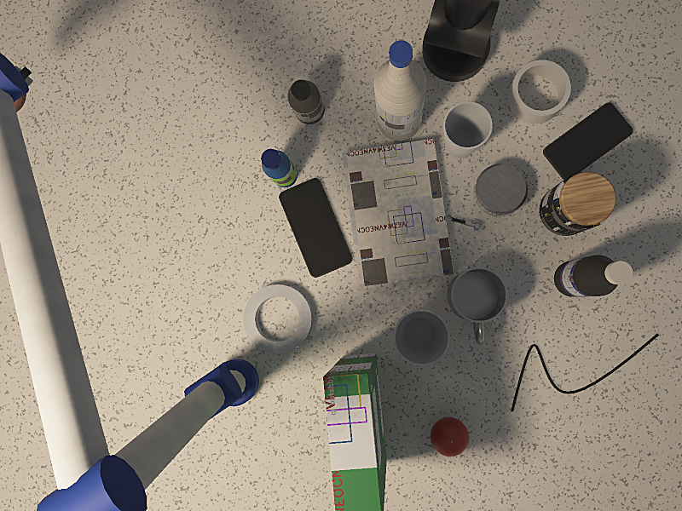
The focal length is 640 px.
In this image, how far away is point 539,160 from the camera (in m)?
1.081

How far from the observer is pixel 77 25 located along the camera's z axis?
46.04 inches

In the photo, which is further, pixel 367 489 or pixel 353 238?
pixel 353 238

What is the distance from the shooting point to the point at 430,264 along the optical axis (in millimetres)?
1063

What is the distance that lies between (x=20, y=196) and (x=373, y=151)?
597 millimetres

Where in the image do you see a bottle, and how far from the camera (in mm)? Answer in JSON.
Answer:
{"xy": [591, 276], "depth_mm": 897}

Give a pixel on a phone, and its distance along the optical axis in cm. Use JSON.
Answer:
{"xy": [587, 140], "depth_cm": 106.8}

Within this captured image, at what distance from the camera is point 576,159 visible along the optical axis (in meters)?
1.067

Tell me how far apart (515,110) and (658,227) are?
305 mm

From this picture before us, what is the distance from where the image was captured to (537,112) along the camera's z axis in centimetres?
103.9

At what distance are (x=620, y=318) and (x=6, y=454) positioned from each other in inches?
42.36

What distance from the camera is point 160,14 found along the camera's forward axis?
1.157 meters

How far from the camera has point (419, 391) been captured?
1070 mm

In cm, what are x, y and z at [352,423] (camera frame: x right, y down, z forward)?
(1.4, 20.3, 77.2)

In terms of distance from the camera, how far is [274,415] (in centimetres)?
108.8

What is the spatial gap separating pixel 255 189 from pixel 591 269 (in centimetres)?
56.4

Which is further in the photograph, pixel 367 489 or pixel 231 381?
pixel 231 381

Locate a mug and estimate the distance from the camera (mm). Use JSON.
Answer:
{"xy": [477, 297], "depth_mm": 1069}

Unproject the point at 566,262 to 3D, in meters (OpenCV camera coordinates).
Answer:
(0.366, 0.012, 1.038)

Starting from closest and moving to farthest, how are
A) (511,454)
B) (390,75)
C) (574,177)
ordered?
(390,75) → (574,177) → (511,454)
